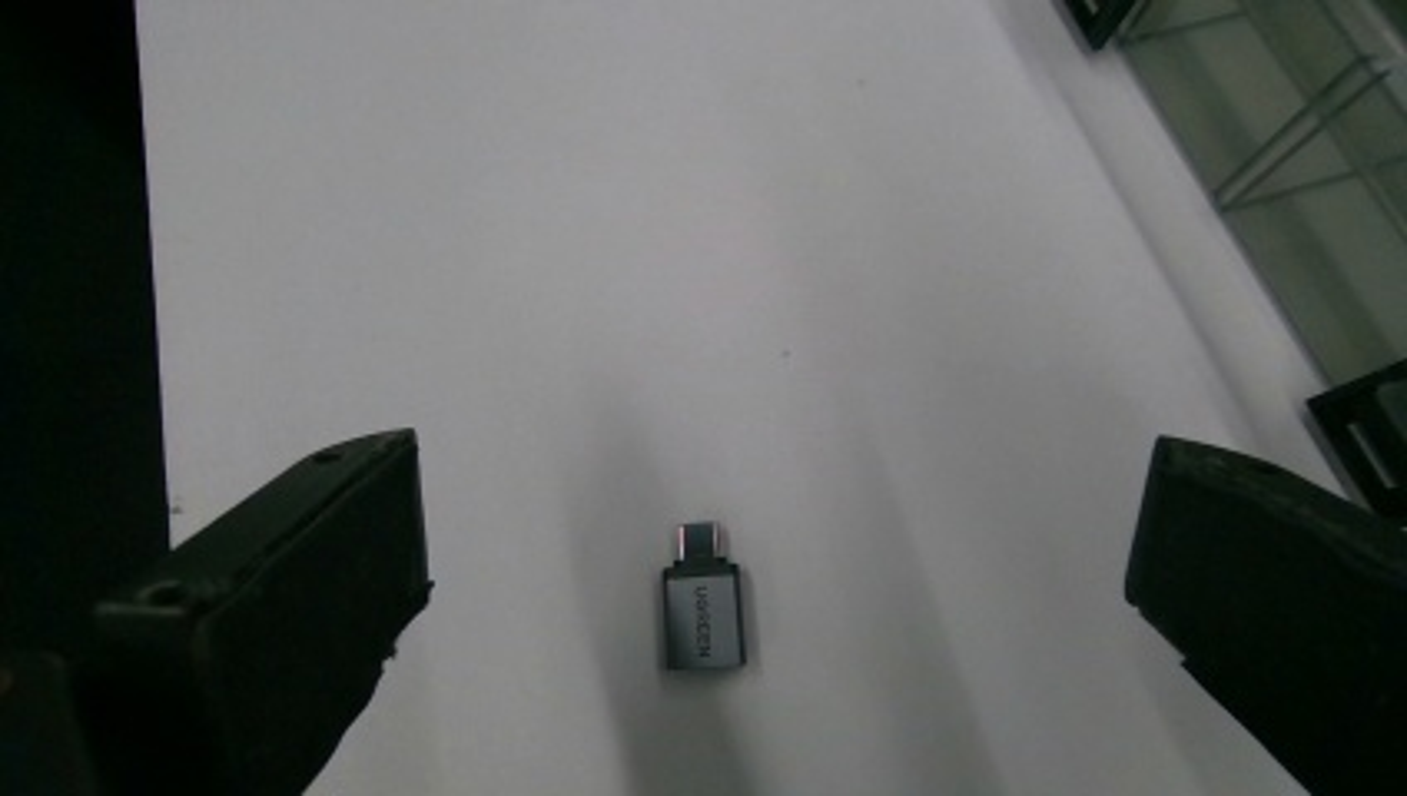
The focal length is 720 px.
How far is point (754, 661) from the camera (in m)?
0.13
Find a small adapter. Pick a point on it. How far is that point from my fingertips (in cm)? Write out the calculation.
Where the fingertips would meet: at (759, 439), depth ≈ 11.2 cm
Small adapter: at (705, 645), depth ≈ 13.0 cm
Ahead = object depth - fingertip depth = 13.0 - 11.2 = 1.8 cm
Right of the fingertips ≈ -0.8 cm
Down from the fingertips ≈ 3.8 cm
Total distance = sqrt(ahead^2 + right^2 + down^2) = sqrt(1.8^2 + (-0.8)^2 + 3.8^2) = 4.3 cm
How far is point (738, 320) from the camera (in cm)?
15.6
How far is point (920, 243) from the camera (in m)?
0.16
